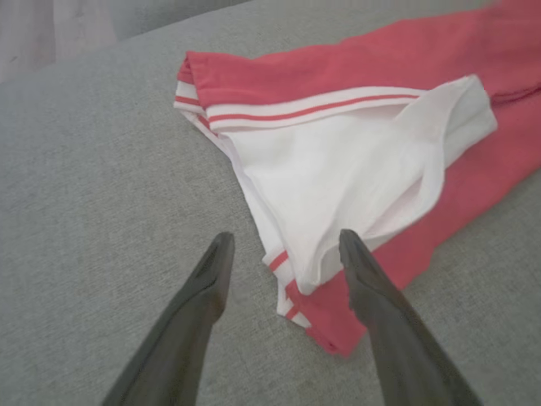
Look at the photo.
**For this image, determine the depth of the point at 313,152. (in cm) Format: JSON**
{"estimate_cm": 15.1}

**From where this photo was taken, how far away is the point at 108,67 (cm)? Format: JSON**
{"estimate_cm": 25.5}

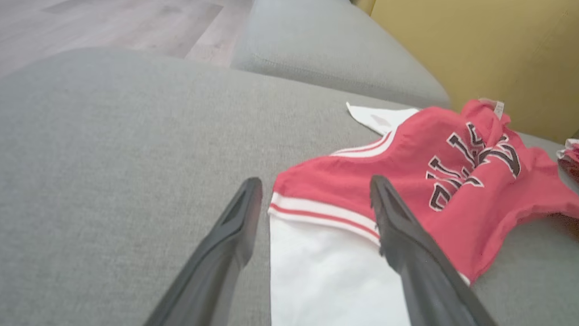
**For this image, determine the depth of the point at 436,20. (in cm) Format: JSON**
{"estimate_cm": 87.2}

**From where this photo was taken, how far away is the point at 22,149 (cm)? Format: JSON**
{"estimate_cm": 22.3}

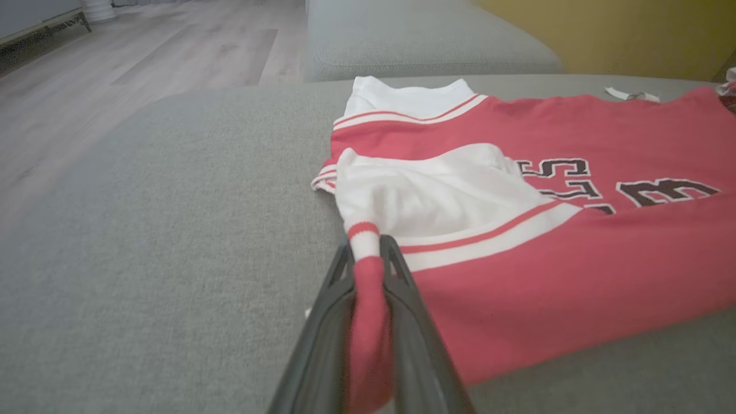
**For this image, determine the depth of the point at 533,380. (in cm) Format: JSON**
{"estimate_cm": 13.1}

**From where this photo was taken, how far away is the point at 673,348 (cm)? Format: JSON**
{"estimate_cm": 13.9}

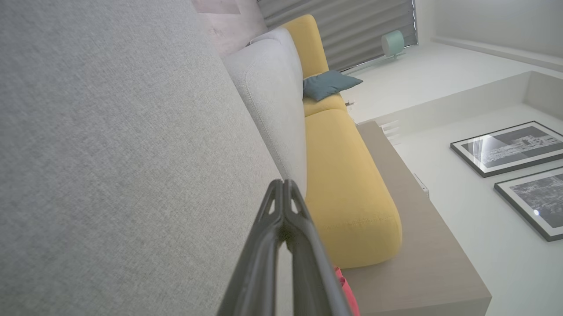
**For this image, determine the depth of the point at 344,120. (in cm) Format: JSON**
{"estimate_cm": 146.9}

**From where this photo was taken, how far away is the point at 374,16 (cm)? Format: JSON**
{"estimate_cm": 306.5}

